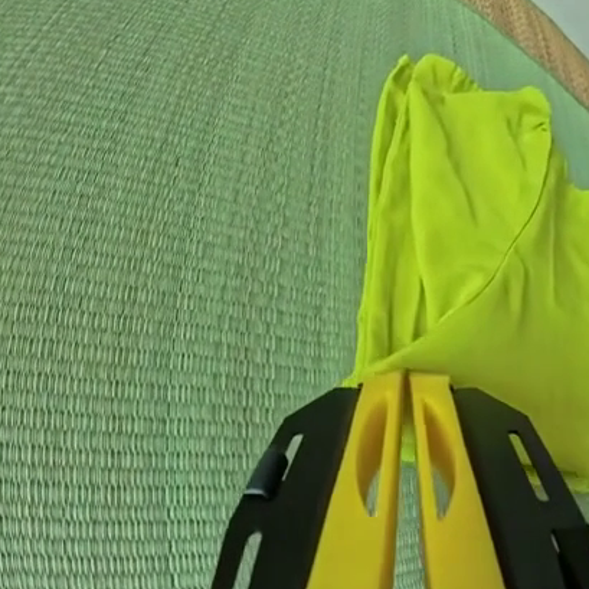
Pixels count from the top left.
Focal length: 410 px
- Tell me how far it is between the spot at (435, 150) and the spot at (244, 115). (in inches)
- approximately 6.0in
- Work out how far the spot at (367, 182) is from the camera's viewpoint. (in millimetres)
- approximately 312mm
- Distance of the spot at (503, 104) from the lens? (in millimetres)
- approximately 388mm
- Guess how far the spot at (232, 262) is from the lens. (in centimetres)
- approximately 24.8cm
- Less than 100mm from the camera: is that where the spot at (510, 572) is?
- yes
